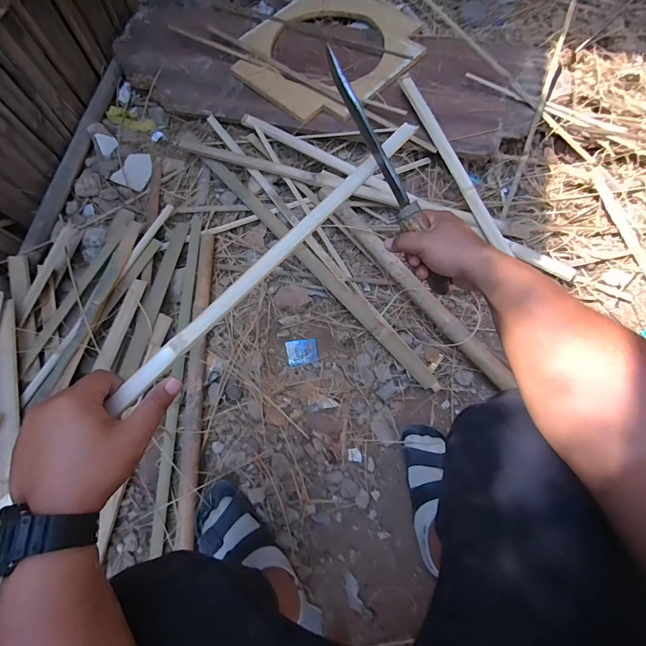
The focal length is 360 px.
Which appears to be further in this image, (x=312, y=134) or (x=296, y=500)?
(x=312, y=134)

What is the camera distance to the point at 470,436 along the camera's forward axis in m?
0.389

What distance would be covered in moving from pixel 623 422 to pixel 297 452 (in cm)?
57.0

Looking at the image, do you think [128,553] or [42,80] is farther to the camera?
[42,80]

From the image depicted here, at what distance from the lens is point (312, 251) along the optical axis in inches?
33.82

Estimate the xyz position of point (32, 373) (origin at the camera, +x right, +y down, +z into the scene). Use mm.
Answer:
(-611, 106, 710)

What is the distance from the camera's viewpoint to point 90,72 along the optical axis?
981mm

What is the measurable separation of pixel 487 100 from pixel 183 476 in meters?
1.161

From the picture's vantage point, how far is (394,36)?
102.2 centimetres

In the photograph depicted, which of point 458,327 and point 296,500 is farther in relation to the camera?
point 458,327

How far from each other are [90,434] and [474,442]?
360 mm

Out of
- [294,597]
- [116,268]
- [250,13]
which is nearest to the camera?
[294,597]

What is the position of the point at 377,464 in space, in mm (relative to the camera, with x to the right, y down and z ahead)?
(109, 290, 746)

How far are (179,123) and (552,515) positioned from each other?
1182 mm

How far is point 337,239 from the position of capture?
92.8cm

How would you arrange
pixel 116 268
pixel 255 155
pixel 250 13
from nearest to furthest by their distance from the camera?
1. pixel 116 268
2. pixel 255 155
3. pixel 250 13

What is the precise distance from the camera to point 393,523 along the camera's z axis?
0.710 meters

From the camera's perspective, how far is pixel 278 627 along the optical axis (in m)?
0.379

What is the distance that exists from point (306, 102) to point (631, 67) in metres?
0.929

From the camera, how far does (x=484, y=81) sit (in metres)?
0.958

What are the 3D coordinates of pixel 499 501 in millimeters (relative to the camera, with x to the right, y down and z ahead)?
(167, 170, 355)

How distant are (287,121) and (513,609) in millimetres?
1046

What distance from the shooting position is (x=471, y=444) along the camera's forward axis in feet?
1.273
